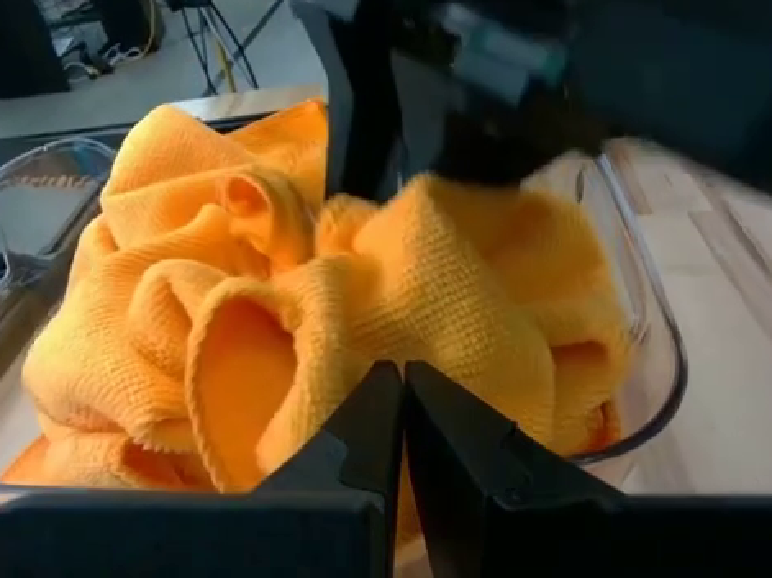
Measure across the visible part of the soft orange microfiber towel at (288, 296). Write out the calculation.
True size ~ 14.7 cm
Edges: (66, 296), (615, 296)
Size in pixels = 615 - 66 = 549 px
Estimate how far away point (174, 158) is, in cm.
20.1
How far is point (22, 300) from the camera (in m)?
0.317
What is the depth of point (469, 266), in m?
0.113
